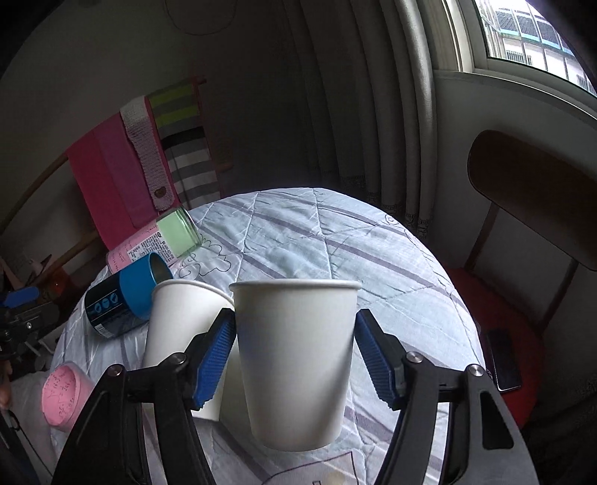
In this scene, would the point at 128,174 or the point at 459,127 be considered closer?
the point at 459,127

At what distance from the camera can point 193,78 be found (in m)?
0.73

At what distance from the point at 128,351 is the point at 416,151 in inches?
30.30

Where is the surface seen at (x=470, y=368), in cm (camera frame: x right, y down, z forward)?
(6.7, 4.3, 6.0)

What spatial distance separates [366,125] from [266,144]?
70.2 cm

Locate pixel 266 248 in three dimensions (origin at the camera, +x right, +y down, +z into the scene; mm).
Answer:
(-34, -9, 281)

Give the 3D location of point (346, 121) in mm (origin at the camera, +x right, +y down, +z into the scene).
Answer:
(207, -532, 789)

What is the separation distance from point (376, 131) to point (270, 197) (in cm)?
51.9

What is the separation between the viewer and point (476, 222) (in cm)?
51.5

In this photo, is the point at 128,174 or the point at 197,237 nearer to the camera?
the point at 197,237

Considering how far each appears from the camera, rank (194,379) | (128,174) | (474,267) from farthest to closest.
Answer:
1. (128,174)
2. (474,267)
3. (194,379)

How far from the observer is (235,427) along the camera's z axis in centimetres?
12.7

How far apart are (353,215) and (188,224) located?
8.72 inches

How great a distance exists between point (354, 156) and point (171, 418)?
0.97 m

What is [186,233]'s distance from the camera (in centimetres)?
28.3

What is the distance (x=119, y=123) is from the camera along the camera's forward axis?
669 mm

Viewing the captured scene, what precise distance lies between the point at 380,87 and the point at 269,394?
28.96 inches

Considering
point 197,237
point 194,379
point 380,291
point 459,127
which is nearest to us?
point 194,379

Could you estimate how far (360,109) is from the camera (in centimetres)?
64.3

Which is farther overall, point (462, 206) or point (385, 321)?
point (462, 206)

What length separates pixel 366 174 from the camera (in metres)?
0.80

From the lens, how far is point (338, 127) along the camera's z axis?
83.9 cm

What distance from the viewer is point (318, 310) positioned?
3.53 inches
